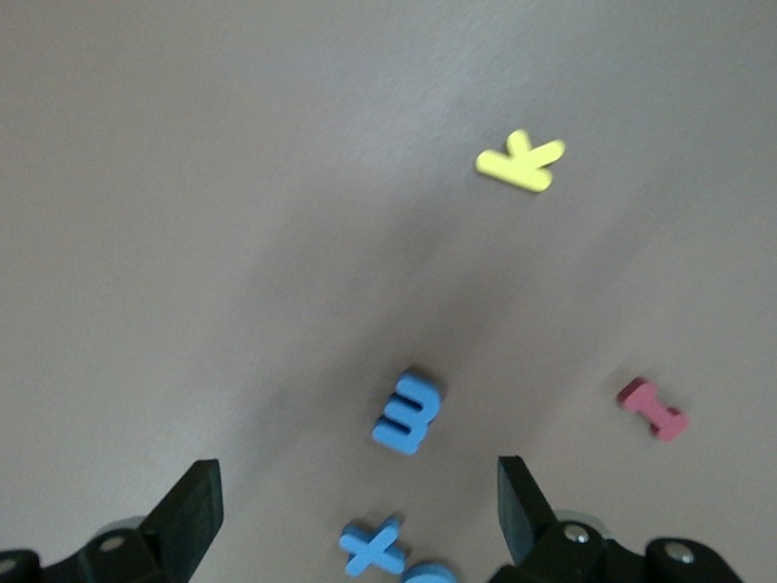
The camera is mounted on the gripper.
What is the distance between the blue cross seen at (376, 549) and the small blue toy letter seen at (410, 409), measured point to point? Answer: 0.081 m
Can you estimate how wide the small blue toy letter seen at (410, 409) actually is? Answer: 0.022 m
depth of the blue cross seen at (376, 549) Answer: 0.245 m
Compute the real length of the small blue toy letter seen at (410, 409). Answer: 0.038 m
